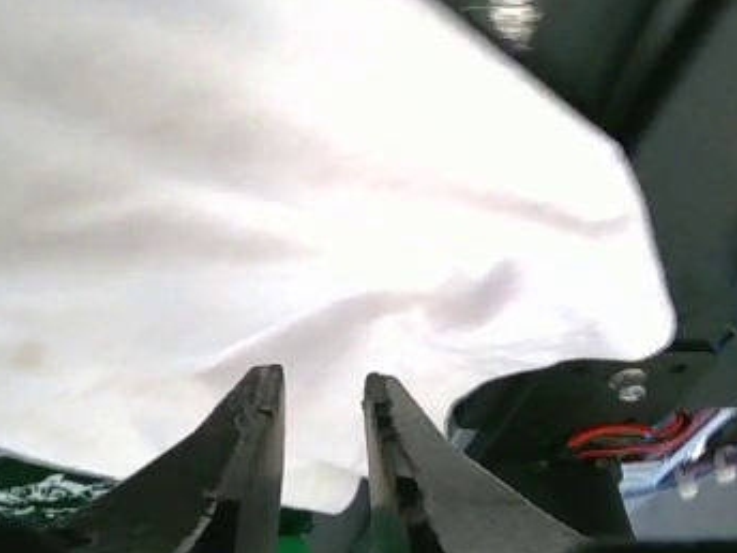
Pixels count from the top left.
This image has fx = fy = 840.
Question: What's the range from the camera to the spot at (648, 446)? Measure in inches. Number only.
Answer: 14.5

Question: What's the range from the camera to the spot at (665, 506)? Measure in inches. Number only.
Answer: 17.8

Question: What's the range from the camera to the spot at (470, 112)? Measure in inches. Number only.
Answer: 7.5

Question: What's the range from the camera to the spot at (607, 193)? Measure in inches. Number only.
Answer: 8.8

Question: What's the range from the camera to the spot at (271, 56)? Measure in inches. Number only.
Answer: 6.9

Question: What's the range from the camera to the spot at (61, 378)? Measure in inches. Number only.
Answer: 10.1

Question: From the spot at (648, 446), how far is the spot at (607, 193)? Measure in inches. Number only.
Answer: 7.2

